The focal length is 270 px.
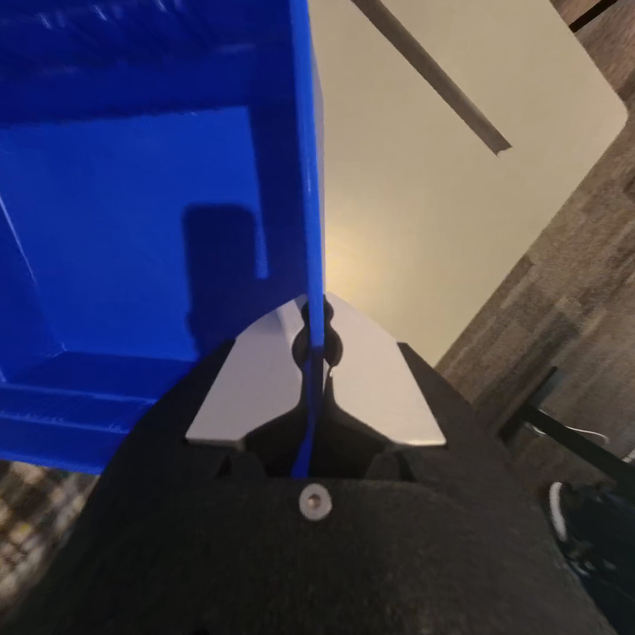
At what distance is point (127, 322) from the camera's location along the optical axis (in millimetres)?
235

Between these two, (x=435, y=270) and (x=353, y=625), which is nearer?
(x=353, y=625)

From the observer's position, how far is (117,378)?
222 millimetres

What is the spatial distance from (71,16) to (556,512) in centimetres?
238.5

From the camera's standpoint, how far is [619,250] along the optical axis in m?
1.314

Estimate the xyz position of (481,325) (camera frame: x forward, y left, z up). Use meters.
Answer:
(1.304, -0.804, -0.041)

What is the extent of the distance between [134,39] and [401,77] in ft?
1.204

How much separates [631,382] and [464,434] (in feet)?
7.551

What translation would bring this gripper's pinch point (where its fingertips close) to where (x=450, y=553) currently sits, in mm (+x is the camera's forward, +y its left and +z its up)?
(-100, -22, -48)

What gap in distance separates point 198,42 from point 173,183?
0.083 m

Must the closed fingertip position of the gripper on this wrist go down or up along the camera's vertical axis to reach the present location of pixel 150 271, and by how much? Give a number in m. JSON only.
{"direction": "up", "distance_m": 0.027}

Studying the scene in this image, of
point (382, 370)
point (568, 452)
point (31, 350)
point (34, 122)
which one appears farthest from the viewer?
point (568, 452)

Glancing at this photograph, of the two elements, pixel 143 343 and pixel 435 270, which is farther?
pixel 435 270

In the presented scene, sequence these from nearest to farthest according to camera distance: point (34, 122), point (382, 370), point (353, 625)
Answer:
point (353, 625)
point (382, 370)
point (34, 122)

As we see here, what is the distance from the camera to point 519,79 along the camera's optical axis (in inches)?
14.81

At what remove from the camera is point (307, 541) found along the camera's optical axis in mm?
44

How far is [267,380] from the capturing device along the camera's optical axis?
79mm

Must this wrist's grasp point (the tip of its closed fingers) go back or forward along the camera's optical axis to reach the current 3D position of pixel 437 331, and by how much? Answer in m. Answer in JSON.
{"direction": "forward", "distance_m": 0.304}

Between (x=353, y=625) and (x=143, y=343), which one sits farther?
(x=143, y=343)

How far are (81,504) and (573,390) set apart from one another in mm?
2066

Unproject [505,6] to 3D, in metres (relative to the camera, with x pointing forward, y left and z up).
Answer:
(0.353, -0.249, 0.412)

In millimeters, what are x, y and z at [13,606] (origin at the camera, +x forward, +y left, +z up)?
(252, 287, -273)

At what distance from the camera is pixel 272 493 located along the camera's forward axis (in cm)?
5.0

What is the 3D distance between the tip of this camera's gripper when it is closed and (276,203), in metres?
0.079

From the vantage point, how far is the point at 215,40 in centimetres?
11.5

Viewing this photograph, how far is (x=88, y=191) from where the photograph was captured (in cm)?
18.9

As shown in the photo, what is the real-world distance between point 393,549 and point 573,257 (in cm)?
177.7
